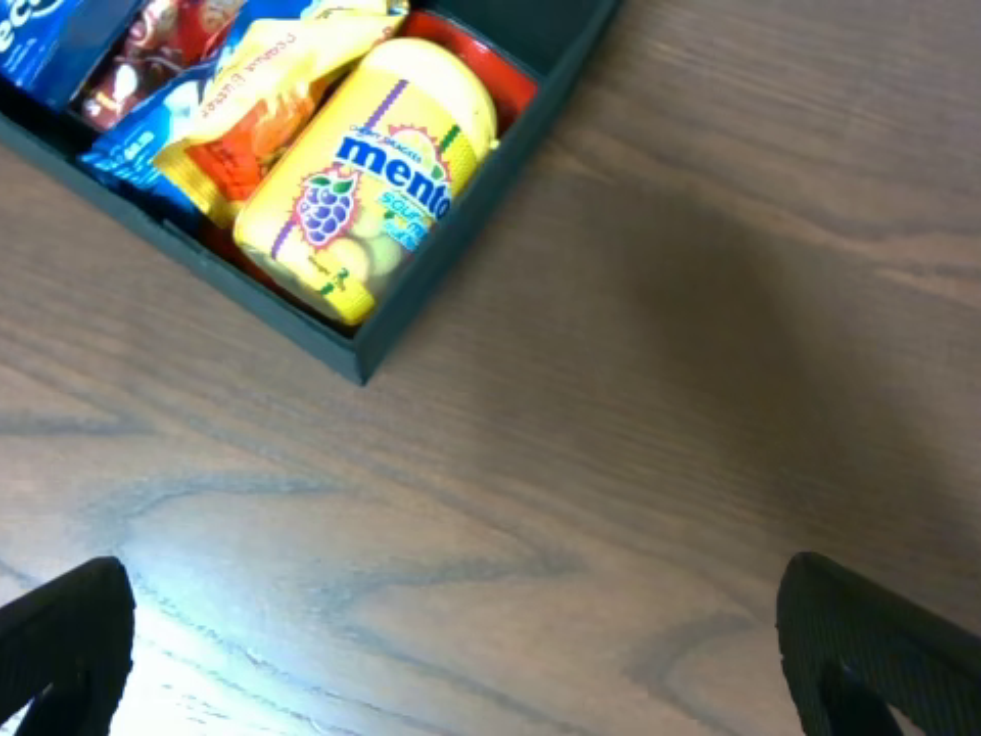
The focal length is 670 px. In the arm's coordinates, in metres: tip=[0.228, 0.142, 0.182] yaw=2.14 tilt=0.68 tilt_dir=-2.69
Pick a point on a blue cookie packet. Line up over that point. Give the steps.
Blue cookie packet: pixel (45, 39)
Where the gripper would land: (405, 556)
Gap right in the picture ≈ -0.143 m
Gap up in the picture ≈ 0.189 m
Picture right, in the arm's axes = (cos(yaw), sin(yaw)) = (cos(2.14), sin(2.14)) = (-0.539, 0.842)
Picture up, in the arm's axes = (-sin(yaw), cos(yaw)) = (-0.842, -0.539)
Move = gap right × picture right + gap up × picture up = -0.143 × (-0.539, 0.842) + 0.189 × (-0.842, -0.539) = (-0.082, -0.222) m
Target = tip + move = (0.228, 0.142) + (-0.082, -0.222) = (0.146, -0.080) m
Distance to move = √((-0.082)² + (-0.222)²) = 0.237 m
Lined up before moving (within 0.02 m)? 0.237 ≥ 0.02, so no
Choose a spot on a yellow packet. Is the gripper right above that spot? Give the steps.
Yellow packet: pixel (254, 113)
Where the gripper would land: (405, 556)
Gap right in the picture ≈ -0.061 m
Gap up in the picture ≈ 0.155 m
Picture right, in the arm's axes = (cos(yaw), sin(yaw)) = (cos(2.14), sin(2.14)) = (-0.539, 0.842)
Picture up, in the arm's axes = (-sin(yaw), cos(yaw)) = (-0.842, -0.539)
Move = gap right × picture right + gap up × picture up = -0.061 × (-0.539, 0.842) + 0.155 × (-0.842, -0.539) = (-0.098, -0.135) m
Target = tip + move = (0.228, 0.142) + (-0.098, -0.135) = (0.130, 0.007) m
Distance to move = √((-0.098)² + (-0.135)²) = 0.167 m
Lined up (within 0.02 m)? 0.167 ≥ 0.02, so no
